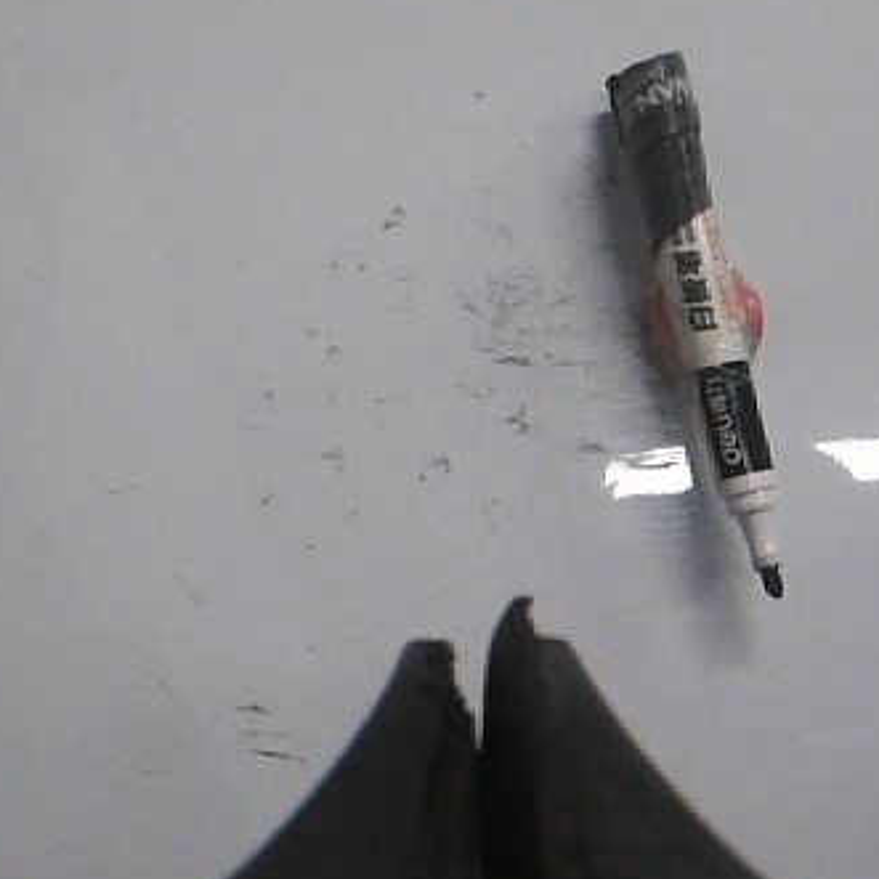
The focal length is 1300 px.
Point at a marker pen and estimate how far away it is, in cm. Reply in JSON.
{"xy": [707, 314], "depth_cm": 32.6}
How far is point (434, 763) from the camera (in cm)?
9.6
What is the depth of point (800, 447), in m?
0.34
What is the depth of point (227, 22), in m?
0.36
